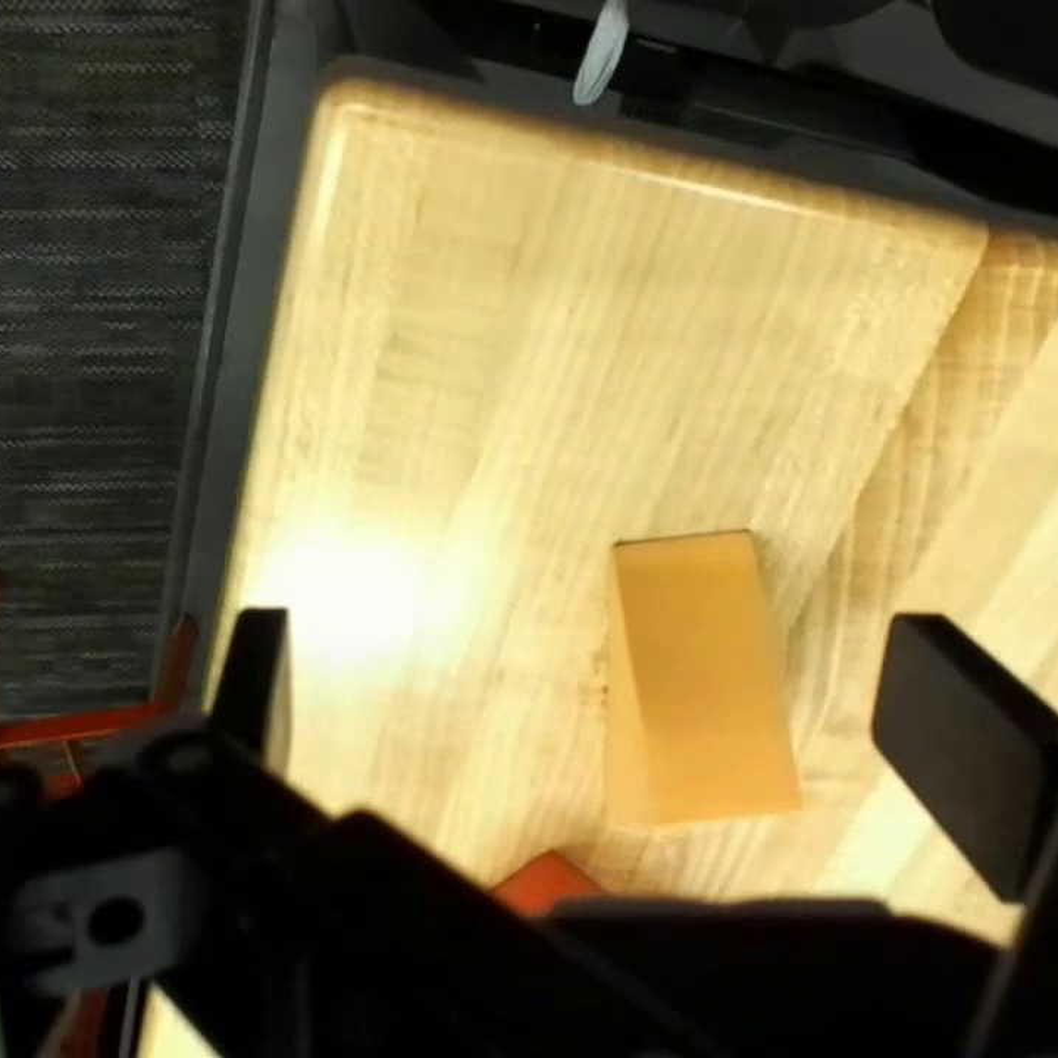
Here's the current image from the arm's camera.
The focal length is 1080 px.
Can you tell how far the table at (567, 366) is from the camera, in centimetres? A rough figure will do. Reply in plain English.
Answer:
The depth of the table at (567, 366) is 26 cm.
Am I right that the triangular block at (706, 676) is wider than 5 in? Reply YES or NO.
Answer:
NO
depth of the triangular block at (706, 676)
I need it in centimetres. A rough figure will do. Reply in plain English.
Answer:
In this image, the depth of the triangular block at (706, 676) is roughly 28 cm.
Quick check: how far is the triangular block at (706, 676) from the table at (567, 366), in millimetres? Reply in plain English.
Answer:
The straight-line distance between the triangular block at (706, 676) and the table at (567, 366) is 88 mm.
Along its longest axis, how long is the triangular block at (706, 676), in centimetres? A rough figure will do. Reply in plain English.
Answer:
The estimated length of the triangular block at (706, 676) is 7 cm.
